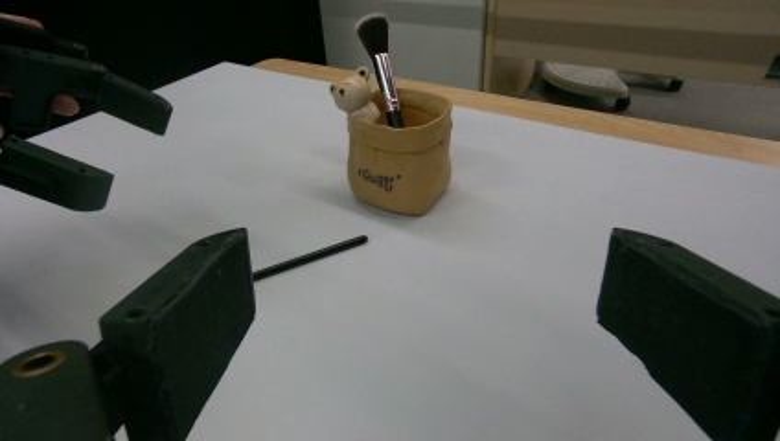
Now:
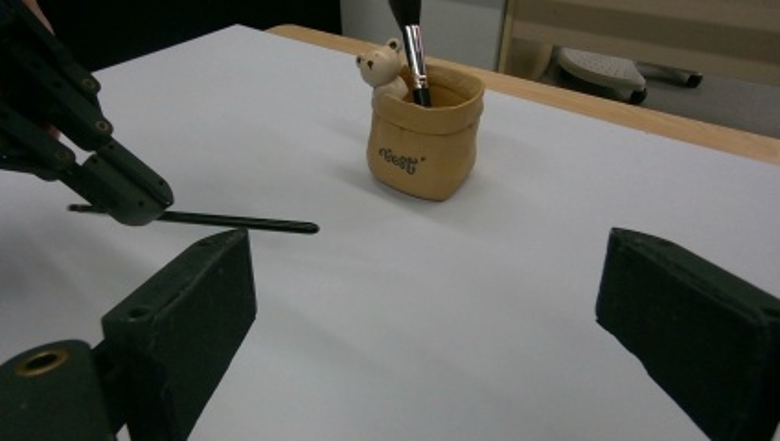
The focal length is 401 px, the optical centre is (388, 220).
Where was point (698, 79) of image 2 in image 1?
[679, 84]
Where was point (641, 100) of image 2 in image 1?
[625, 106]
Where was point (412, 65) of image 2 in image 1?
[384, 90]
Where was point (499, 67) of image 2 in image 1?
[484, 84]
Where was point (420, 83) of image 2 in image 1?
[392, 106]
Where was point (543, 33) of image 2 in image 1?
[524, 50]
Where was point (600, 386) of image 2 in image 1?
[575, 381]
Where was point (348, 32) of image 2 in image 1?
[333, 61]
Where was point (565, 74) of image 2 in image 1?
[550, 87]
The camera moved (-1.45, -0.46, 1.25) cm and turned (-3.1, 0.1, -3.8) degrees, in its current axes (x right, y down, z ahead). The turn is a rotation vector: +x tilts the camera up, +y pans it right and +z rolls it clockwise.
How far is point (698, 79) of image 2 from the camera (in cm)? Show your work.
Same point in image 1: (679, 84)
Lens distortion: small
Corrected for the turn = (679, 84) rotated by (3.1, -0.1, 3.8) degrees = (693, 80)
Disparity in x = 693 - 698 = -5 px, too small to triangulate
Depth: about 179.2 cm
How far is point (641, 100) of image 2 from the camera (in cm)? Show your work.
Same point in image 1: (625, 106)
Lens distortion: small
Corrected for the turn = (625, 106) rotated by (3.1, -0.1, 3.8) degrees = (636, 99)
Disparity in x = 636 - 641 = -5 px, too small to triangulate
Depth: about 168.0 cm
